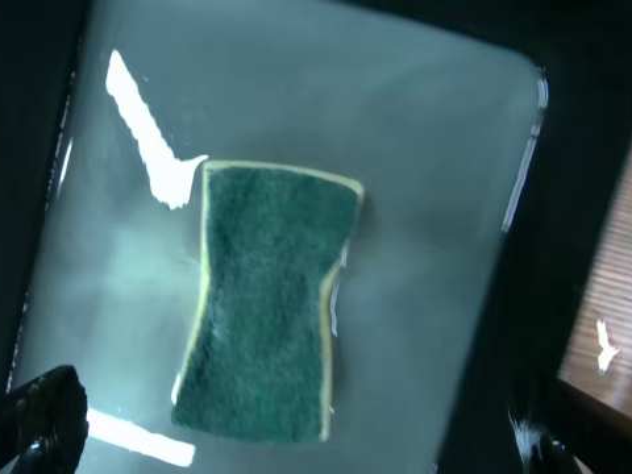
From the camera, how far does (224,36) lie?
151mm

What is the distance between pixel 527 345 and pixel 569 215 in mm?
44

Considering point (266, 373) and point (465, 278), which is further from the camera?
point (465, 278)

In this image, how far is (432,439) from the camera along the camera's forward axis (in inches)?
6.67

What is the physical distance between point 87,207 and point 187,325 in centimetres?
5.8

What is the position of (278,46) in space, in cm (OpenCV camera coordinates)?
(-1.4, -6.8, 15.3)

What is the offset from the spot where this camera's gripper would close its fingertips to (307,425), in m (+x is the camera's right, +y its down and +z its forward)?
(0.002, 0.027, 0.043)

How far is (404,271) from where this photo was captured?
0.163m

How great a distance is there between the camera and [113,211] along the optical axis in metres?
0.155

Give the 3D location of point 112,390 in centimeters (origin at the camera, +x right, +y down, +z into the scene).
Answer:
(-7.9, 5.9, 16.1)

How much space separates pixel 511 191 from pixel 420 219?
0.116 ft

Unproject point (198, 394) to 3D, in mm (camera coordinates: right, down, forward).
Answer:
(-38, 50, 135)

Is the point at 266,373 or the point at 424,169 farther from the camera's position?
the point at 424,169

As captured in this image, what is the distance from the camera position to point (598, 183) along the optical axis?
0.130 metres

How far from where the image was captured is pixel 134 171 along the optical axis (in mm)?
154

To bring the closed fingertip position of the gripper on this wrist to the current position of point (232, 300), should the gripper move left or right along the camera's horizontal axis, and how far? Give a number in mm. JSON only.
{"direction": "left", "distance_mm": 22}

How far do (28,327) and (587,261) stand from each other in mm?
192

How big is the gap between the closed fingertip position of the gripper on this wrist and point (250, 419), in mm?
50

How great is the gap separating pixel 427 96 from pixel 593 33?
0.051 meters

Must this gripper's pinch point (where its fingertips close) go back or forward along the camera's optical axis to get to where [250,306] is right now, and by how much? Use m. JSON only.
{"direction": "forward", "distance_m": 0.039}

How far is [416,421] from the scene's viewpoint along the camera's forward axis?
0.168 m

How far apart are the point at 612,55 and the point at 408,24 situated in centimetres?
6.4

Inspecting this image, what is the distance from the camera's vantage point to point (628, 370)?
0.571 feet

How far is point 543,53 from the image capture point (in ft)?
0.496

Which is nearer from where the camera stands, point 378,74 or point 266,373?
point 266,373
